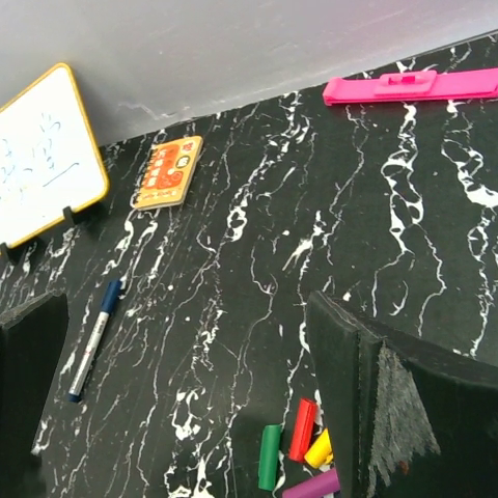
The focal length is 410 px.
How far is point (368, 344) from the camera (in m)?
0.09
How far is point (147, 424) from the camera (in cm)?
36.5
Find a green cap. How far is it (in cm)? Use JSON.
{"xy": [271, 440], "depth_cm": 28.6}
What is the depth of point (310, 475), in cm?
27.0
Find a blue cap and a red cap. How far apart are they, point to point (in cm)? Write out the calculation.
Blue cap: at (114, 287), depth ~ 47.4 cm
Red cap: at (307, 409), depth ~ 28.2 cm
Gap across the image ~ 19.0 cm
Depth gap = 47.4 - 28.2 = 19.2 cm
Distance = sqrt(gap across the image**2 + depth gap**2) = sqrt(19.0**2 + 19.2**2) = 27.0 cm
